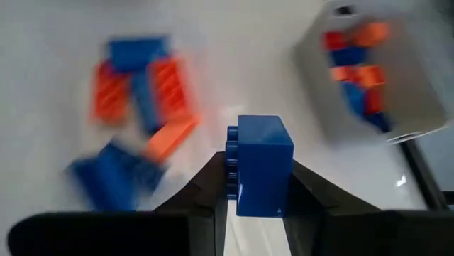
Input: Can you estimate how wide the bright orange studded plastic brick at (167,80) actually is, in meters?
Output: 0.030 meters
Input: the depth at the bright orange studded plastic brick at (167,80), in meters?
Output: 0.239 meters
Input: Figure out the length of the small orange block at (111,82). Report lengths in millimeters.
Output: 56 millimeters
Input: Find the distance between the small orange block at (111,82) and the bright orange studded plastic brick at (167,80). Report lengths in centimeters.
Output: 6.1 centimeters
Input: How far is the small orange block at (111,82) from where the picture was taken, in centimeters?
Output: 24.2 centimeters
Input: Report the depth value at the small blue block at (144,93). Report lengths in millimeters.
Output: 236 millimeters
